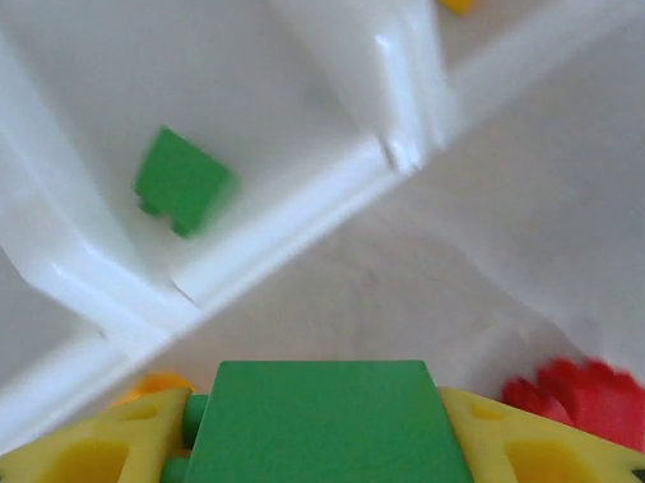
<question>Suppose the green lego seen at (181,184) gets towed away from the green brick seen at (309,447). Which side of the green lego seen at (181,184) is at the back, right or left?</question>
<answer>Right.</answer>
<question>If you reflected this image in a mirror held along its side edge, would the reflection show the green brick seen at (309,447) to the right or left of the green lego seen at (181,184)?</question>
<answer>Left.</answer>
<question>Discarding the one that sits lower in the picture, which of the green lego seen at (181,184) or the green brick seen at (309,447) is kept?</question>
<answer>The green lego.</answer>
